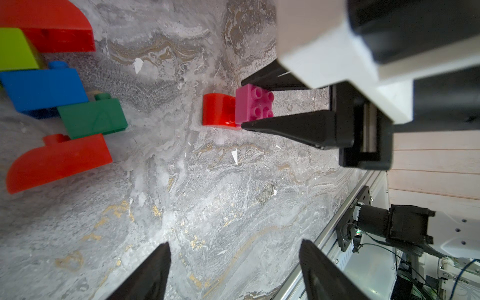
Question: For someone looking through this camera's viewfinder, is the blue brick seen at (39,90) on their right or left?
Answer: left

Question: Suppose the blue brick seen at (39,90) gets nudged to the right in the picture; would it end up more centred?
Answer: yes

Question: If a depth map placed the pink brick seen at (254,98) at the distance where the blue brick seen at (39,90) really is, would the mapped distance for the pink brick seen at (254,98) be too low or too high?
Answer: too low

